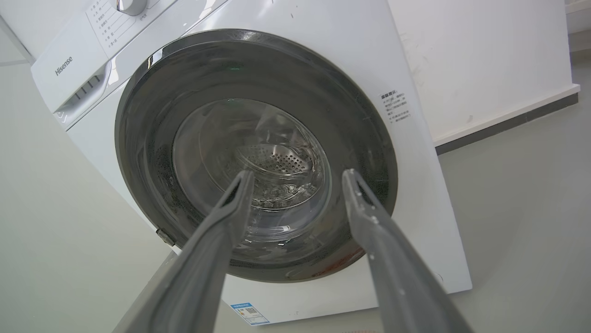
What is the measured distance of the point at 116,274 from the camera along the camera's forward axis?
1199 millimetres

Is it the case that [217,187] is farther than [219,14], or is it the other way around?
[217,187]

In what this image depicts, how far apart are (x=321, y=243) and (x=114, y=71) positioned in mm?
488

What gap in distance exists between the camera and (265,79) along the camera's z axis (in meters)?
0.31

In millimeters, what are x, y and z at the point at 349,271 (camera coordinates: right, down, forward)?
(127, 247, 522)

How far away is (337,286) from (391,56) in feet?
1.69

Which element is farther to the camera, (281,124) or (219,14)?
(281,124)

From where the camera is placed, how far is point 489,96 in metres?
0.85

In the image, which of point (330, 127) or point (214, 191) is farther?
point (214, 191)

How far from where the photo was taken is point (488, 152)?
2.805 ft

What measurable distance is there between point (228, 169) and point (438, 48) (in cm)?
83.7

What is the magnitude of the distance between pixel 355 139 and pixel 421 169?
0.432ft

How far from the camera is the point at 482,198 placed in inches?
27.90

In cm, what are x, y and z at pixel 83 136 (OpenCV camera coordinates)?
(-42.3, -5.4, 44.7)

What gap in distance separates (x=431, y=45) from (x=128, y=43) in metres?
0.90

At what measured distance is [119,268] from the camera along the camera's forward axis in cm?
121.0

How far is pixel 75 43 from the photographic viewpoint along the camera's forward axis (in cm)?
37.9

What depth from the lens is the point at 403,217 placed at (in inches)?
16.61

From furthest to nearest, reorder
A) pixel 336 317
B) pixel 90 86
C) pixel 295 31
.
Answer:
pixel 336 317 > pixel 90 86 > pixel 295 31

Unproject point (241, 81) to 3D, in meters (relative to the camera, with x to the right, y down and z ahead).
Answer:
(-0.075, -0.117, 0.323)

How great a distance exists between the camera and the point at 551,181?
625mm

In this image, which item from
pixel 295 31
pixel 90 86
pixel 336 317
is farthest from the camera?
pixel 336 317

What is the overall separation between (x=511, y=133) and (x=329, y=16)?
99.8 cm
